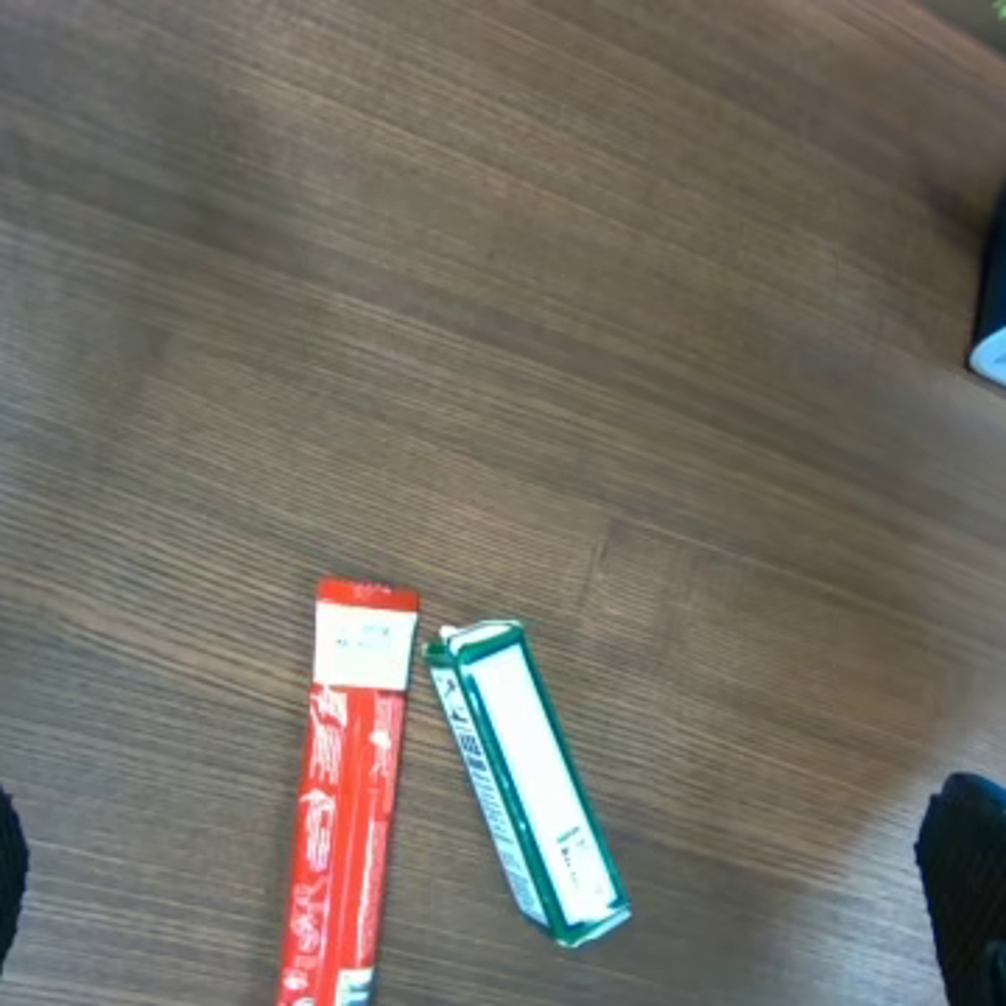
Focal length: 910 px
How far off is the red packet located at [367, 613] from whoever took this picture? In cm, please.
28.9 centimeters
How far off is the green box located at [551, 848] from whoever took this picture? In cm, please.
26.8 centimeters
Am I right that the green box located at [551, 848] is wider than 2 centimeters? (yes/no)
Yes
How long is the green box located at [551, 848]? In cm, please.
9.9 centimeters
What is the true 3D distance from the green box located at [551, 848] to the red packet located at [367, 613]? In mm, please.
90 millimeters
